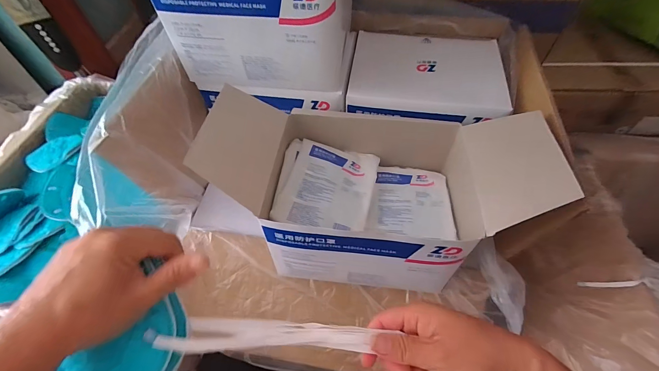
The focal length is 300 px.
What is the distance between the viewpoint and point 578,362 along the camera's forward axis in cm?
48.3

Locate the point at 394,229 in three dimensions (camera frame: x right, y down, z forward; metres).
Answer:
(0.095, 0.064, 0.447)

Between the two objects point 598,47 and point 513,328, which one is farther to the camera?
point 598,47

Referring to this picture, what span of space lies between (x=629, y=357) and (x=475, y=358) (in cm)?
39.2

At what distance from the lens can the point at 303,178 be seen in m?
0.457

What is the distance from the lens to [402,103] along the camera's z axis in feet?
1.690

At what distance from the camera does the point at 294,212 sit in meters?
0.420

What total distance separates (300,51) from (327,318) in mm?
434

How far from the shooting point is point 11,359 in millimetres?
175

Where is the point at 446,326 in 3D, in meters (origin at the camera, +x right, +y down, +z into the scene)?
(0.093, 0.113, 0.242)

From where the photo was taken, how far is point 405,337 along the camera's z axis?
246 millimetres

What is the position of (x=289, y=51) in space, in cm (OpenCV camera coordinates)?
(-5.9, -19.8, 44.9)

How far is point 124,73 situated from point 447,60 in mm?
533

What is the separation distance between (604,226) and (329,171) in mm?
491

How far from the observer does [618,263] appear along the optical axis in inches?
19.34

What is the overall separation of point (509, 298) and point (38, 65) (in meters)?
1.998

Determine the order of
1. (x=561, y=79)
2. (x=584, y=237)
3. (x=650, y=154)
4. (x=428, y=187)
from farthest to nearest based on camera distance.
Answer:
(x=561, y=79)
(x=650, y=154)
(x=584, y=237)
(x=428, y=187)

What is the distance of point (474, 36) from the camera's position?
572 millimetres

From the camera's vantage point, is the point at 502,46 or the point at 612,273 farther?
the point at 502,46

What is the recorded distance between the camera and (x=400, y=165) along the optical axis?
20.86 inches

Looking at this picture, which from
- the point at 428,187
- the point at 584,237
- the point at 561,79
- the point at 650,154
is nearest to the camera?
the point at 428,187

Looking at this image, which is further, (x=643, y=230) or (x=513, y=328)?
(x=643, y=230)

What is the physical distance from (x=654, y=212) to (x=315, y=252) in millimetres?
1049
